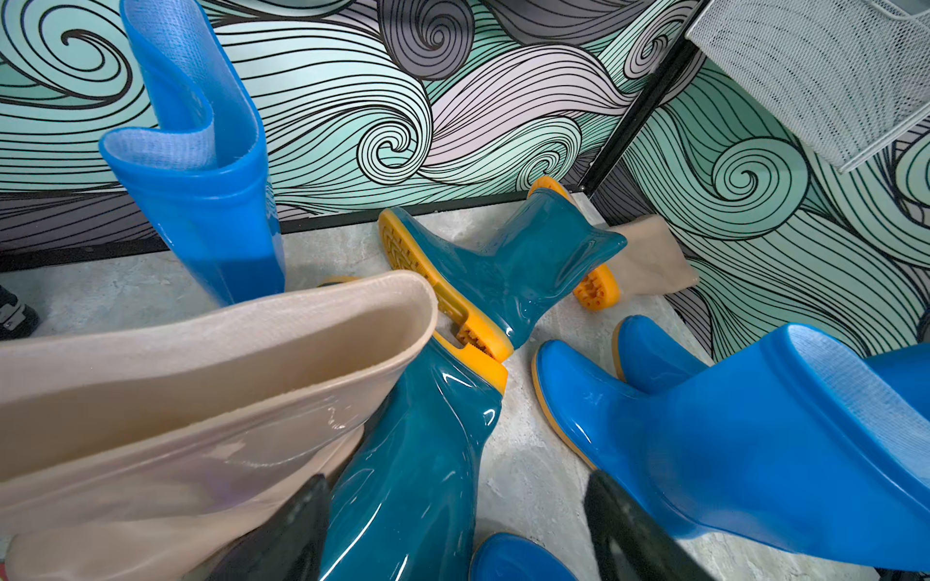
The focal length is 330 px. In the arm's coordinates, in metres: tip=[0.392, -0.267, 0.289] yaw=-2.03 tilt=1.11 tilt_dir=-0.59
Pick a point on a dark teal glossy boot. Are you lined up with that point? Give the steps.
Dark teal glossy boot: at (405, 493)
Where the gripper would land if it went straight down: (390, 521)
Offset right in the image ≈ 0.010 m
Offset up in the image ≈ 0.020 m
Image right, in the arm's axes = (cos(yaw), sin(yaw)) = (cos(-2.03), sin(-2.03)) = (-0.443, -0.896)
Image up, in the arm's axes = (-sin(yaw), cos(yaw)) = (0.896, -0.443)
Move = offset right × image right + offset up × image up = 0.010 × (-0.443, -0.896) + 0.020 × (0.896, -0.443) = (0.013, -0.018) m
New position = tip + move = (0.392, -0.267) + (0.013, -0.018) = (0.405, -0.285) m
Distance to move = √(0.013² + (-0.018)²) = 0.022 m
Lined up (within 0.02 m)? 0.022 ≥ 0.02, so no
